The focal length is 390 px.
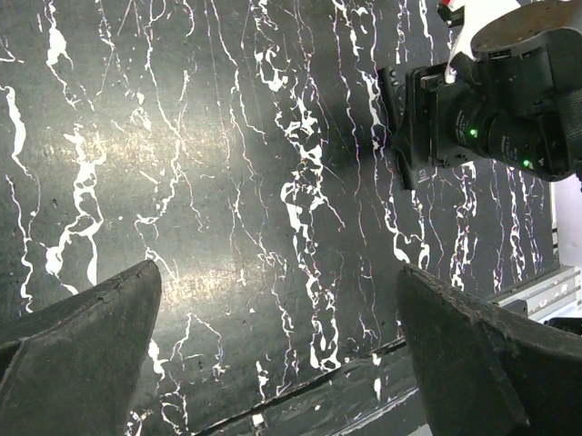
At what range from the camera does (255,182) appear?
384 mm

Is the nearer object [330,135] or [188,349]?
[188,349]

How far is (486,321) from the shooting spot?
0.292 feet

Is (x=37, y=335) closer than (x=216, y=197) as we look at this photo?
Yes

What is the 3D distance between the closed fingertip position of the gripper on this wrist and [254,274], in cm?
24.1

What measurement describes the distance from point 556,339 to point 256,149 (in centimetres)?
33.0

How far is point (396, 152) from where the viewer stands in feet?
1.592

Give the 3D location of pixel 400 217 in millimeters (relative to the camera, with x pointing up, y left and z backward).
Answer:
(1, -136, -492)

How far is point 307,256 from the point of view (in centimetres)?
41.9

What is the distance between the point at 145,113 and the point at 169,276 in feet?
0.461

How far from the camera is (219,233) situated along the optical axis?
0.365 m

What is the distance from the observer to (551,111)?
0.267 m

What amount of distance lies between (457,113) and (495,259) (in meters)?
0.339

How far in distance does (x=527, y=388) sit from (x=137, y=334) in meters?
0.109

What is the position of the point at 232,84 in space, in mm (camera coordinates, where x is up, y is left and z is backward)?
(126, 55, -369)

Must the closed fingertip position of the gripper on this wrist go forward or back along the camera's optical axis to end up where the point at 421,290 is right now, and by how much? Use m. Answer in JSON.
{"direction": "back", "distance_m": 0.026}

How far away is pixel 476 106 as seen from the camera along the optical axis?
335mm

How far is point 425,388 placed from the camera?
12.0 centimetres

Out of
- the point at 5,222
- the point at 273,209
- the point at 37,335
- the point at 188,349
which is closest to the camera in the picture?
the point at 37,335

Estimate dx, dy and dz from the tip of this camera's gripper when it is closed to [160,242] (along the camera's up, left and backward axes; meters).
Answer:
(-0.002, 0.107, -0.187)

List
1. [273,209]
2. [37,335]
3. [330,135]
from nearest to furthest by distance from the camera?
[37,335], [273,209], [330,135]

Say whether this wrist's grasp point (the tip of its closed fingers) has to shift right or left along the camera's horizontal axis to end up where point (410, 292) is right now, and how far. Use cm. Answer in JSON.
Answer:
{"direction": "right", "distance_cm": 4.5}

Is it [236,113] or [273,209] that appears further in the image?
[273,209]

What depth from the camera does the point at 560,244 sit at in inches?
29.63

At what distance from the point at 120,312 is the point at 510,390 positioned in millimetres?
99

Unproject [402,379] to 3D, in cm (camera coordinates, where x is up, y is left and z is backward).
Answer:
(-20.7, -14.3, -50.2)

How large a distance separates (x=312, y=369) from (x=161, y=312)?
0.595ft
